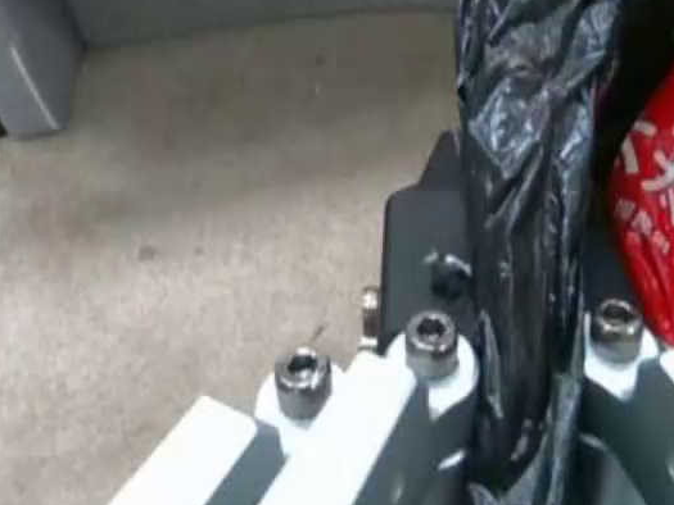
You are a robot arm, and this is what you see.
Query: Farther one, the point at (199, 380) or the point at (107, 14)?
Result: point at (107, 14)
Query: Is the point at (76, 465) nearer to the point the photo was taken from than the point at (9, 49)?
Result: Yes.
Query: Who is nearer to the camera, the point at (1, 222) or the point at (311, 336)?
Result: point at (311, 336)
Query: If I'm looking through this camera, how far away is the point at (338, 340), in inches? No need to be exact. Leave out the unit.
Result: 20
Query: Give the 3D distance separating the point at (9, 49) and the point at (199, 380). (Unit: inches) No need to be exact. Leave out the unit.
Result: 12
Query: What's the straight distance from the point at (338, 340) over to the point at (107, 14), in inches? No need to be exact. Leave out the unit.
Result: 17
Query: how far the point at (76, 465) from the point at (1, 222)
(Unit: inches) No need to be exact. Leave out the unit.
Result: 9
